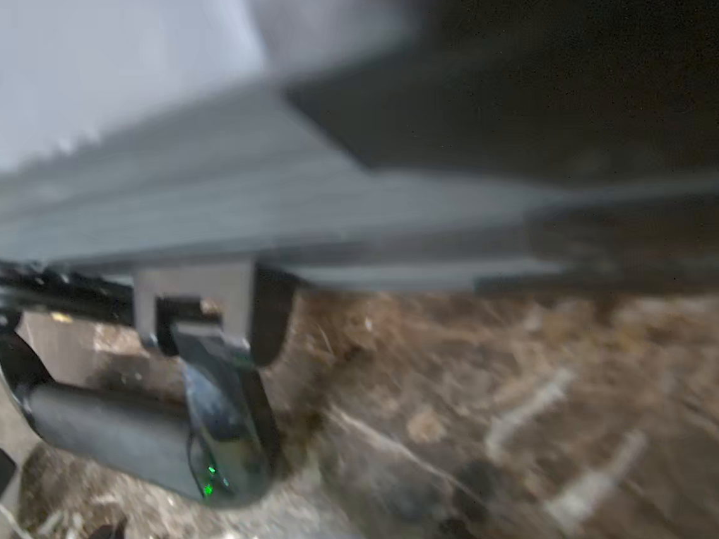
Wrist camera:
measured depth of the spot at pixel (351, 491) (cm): 11.0
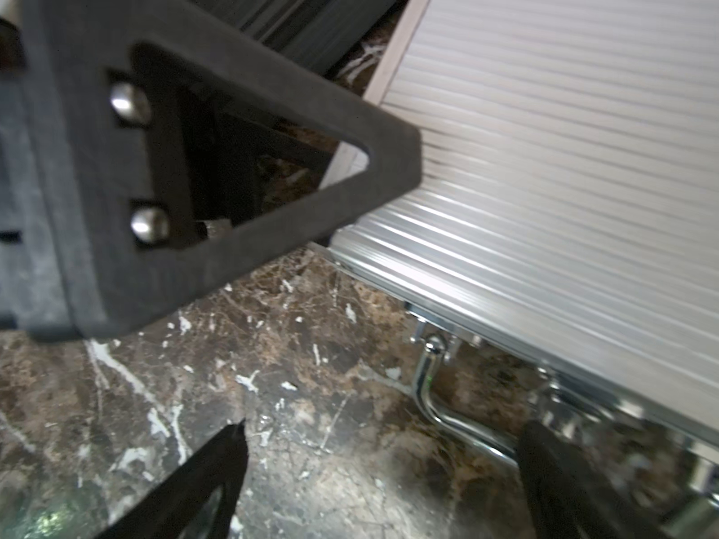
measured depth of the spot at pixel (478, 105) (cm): 9.7
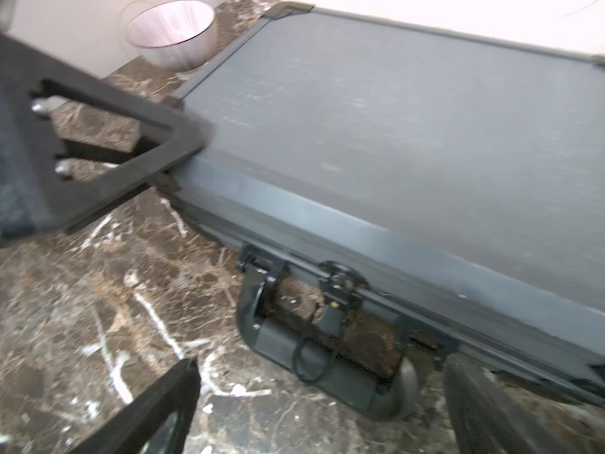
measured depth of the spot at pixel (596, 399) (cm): 12.1
